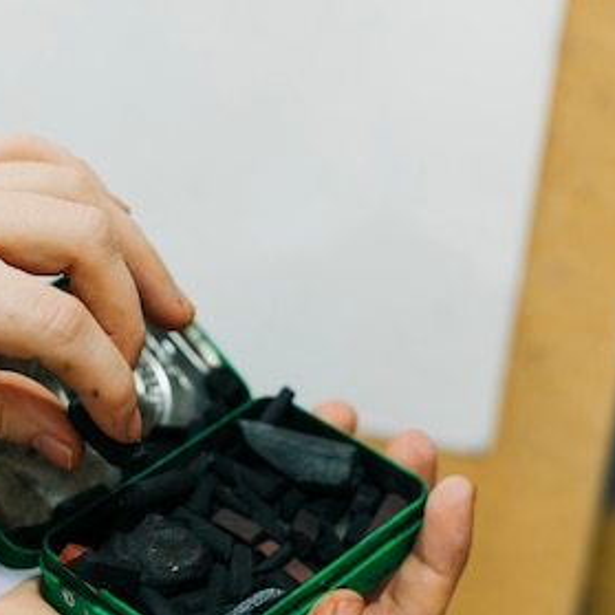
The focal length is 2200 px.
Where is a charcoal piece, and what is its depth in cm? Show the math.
Pixel: (305, 455)
Edge pixels: (241, 430), (360, 475)
Apparent size = √((360 - 241)² + (475 - 430)²) = 127 px
Physical size ≈ 2.9 cm
Distance = focal length × physical size / apparent size = 2200 × 2.9 / 127 = 50.2 cm
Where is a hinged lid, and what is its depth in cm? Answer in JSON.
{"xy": [51, 492], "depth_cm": 50.9}
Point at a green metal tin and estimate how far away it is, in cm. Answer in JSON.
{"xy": [98, 488], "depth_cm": 50.7}
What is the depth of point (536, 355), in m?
0.56
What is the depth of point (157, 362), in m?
0.52
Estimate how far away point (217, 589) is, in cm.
48.4
